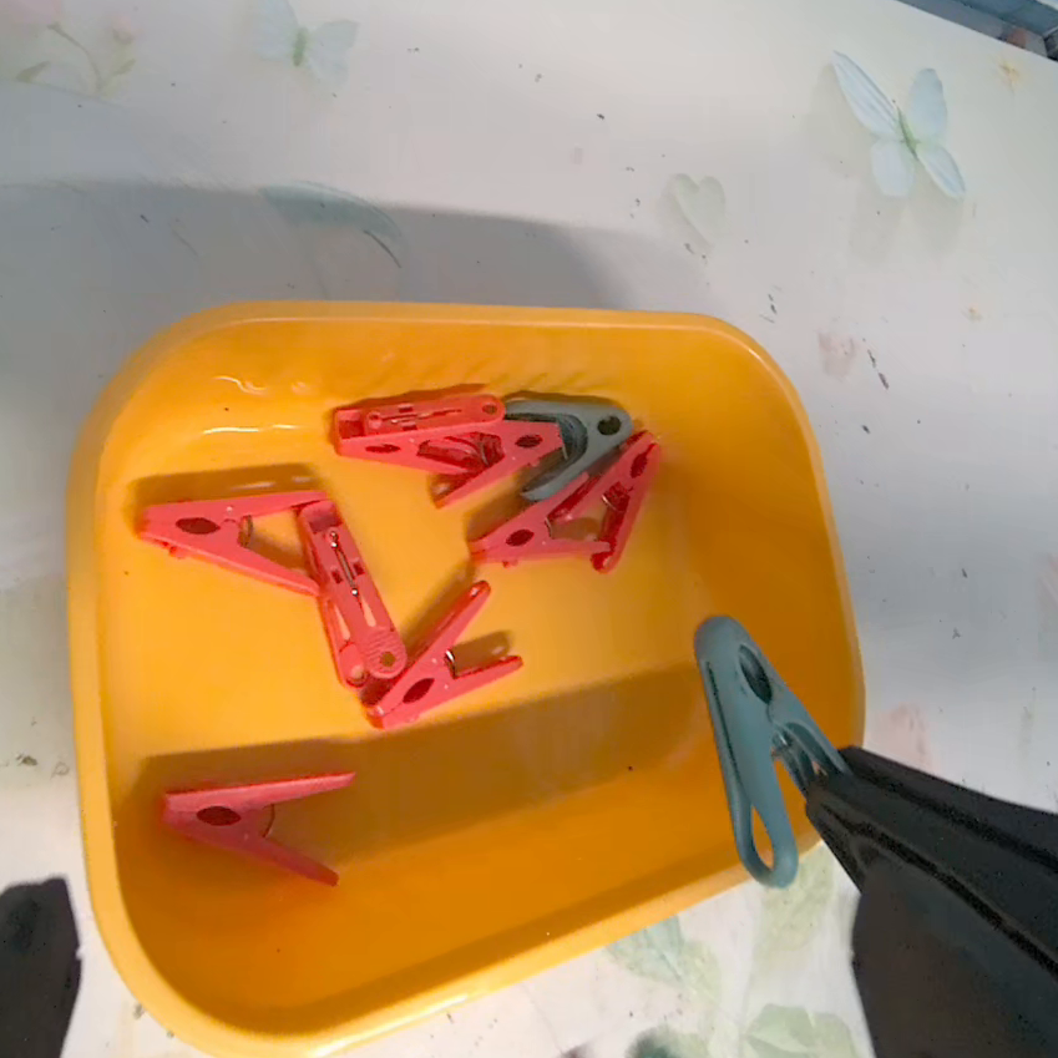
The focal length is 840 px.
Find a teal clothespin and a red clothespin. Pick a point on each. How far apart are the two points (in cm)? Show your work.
Teal clothespin: at (768, 728), depth ≈ 23.3 cm
Red clothespin: at (228, 816), depth ≈ 24.1 cm
Offset across the image ≈ 15.4 cm
Depth offset = 24.1 − 23.3 = 0.8 cm
Straight-line distance = √(offset across the image² + depth offset²) = √(15.4² + 0.8²) = 15.4 cm
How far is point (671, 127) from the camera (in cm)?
39.8
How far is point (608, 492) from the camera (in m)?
0.328
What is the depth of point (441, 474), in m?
0.298
